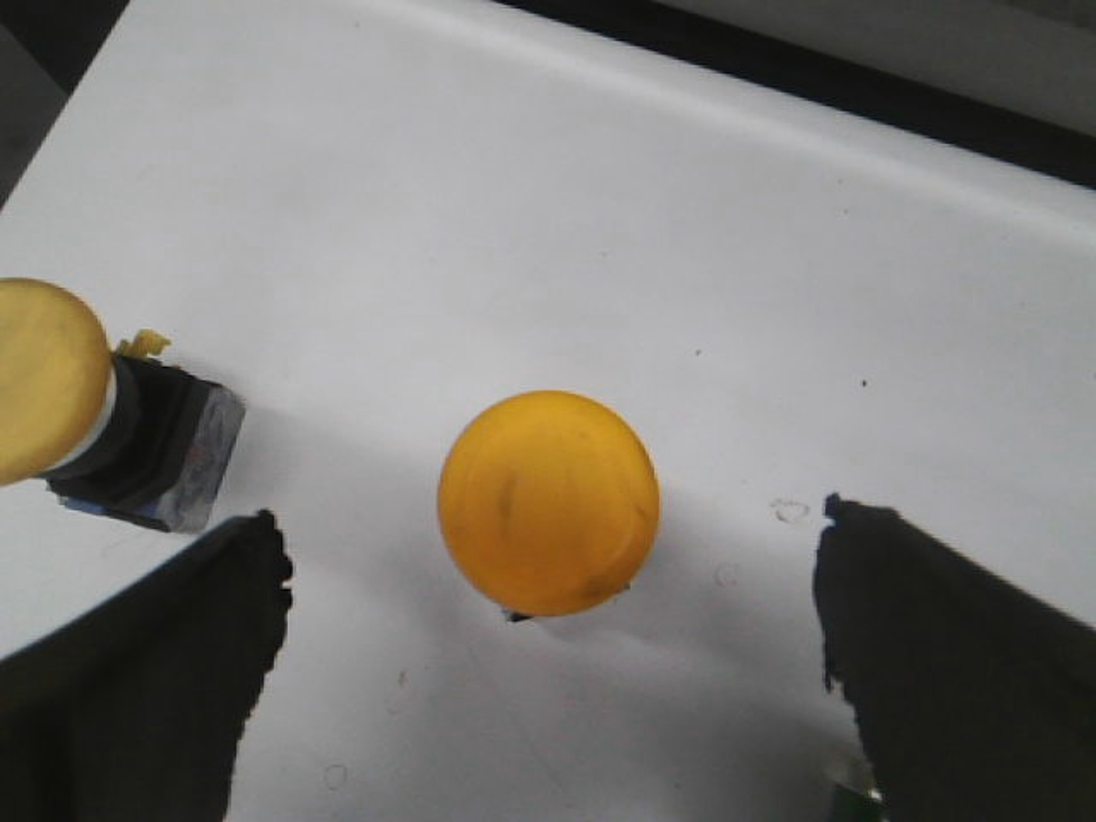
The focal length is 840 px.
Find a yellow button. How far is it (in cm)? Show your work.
Location: (550, 487)
Opposite edges: (499, 404), (598, 603)
Size in the image = √((598 - 499)² + (603 - 404)²) = 222 px
Physical size ≈ 3.8 cm
Depth = focal length × physical size / size in the image = 840 × 3.8 / 222 = 14.4 cm
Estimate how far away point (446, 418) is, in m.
0.221
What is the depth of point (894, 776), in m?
0.095
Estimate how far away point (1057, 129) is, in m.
0.239
